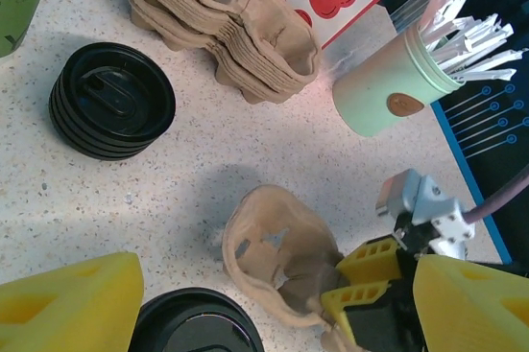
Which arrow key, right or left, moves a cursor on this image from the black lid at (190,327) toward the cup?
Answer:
right
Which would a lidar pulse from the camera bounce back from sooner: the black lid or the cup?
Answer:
the black lid
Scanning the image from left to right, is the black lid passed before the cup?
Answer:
yes
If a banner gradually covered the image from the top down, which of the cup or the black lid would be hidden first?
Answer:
the cup
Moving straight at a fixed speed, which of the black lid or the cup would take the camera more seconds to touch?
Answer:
the cup
